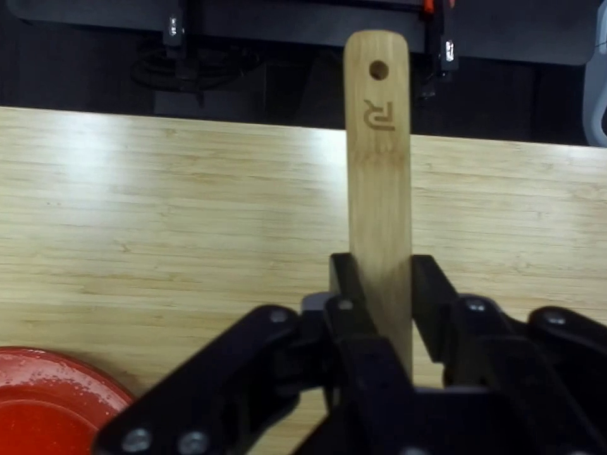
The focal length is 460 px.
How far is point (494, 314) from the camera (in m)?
0.124
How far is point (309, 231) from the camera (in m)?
0.382
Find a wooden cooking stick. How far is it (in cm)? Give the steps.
Position in the image: (377, 54)
Edges: (348, 204), (410, 202)
Apparent size = √((410 − 348)² + (204 − 202)²) = 62 px
True size ≈ 2.1 cm
Depth = focal length × true size / apparent size = 460 × 2.1 / 62 = 15.6 cm
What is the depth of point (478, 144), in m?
0.392
